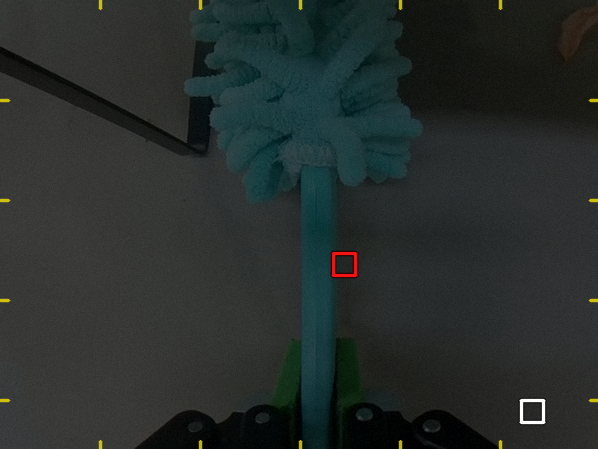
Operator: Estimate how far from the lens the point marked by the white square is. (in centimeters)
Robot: 15.6 cm
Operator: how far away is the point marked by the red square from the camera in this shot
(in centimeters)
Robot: 18.6 cm
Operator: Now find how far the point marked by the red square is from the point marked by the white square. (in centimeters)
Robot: 10.2 cm
